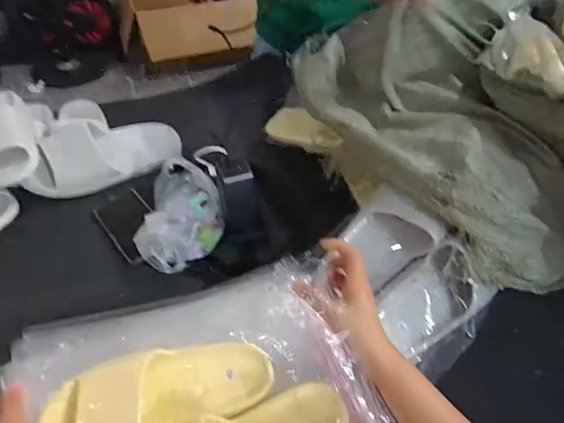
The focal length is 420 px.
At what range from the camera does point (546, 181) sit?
21.93 inches

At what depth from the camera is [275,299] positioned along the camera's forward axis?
584mm

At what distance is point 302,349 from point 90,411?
249mm

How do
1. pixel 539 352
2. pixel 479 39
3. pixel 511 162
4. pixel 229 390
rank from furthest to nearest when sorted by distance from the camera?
pixel 539 352 > pixel 479 39 > pixel 511 162 > pixel 229 390

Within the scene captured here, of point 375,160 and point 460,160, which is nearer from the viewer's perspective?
point 460,160

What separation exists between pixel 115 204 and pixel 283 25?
589 mm

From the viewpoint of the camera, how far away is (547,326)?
974mm

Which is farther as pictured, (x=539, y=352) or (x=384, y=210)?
(x=539, y=352)

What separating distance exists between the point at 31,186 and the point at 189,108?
0.45m

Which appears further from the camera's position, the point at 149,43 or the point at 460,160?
the point at 149,43

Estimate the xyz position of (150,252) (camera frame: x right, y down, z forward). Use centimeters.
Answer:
(-19.8, 6.2, 64.9)

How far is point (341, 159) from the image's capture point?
72.0 cm

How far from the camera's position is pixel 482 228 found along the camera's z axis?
1.717 feet

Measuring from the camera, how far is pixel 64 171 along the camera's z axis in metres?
0.76

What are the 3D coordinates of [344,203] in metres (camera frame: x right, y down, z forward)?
(0.104, -0.014, 0.699)

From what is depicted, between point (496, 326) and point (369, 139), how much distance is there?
2.489ft

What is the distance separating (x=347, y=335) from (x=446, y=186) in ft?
0.77

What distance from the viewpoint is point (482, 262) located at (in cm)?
53.6

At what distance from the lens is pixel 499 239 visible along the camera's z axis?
0.53m

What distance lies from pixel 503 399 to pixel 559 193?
78.0 cm

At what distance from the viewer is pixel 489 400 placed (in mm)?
1140

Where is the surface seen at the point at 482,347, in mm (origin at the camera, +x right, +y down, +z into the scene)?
(556, 377, 1142)

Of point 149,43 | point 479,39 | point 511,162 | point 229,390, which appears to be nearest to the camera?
point 229,390
